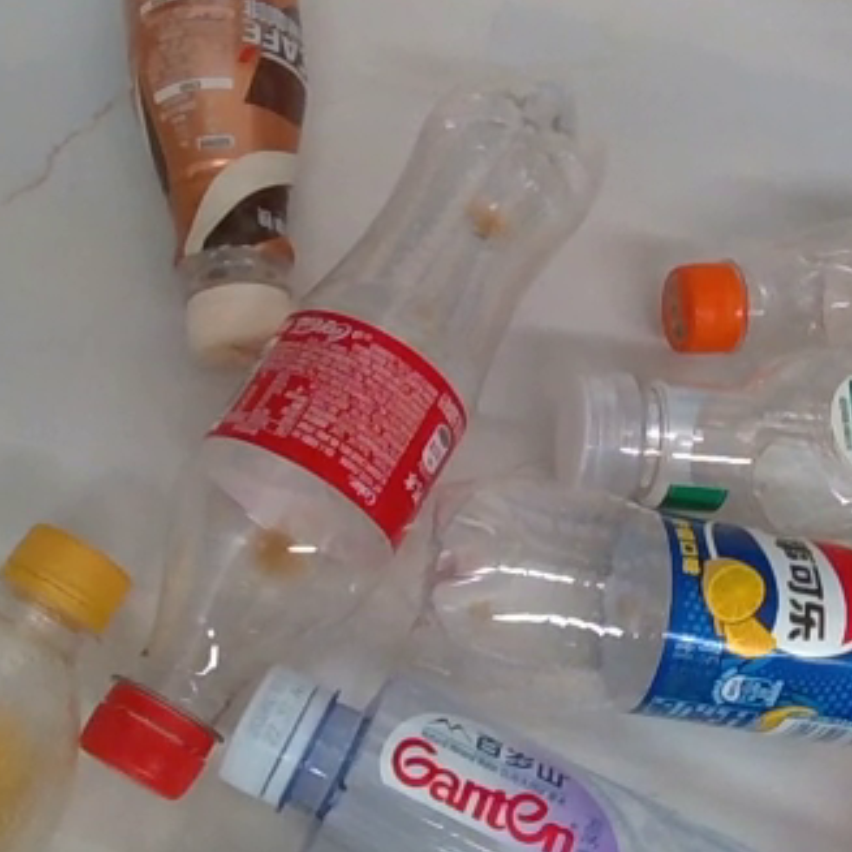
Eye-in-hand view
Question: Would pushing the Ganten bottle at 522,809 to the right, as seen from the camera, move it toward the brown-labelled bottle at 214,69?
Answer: no

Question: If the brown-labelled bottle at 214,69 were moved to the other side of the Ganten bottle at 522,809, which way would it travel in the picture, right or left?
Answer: right

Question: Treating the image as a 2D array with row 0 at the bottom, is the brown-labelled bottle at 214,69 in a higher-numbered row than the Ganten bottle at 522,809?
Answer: yes

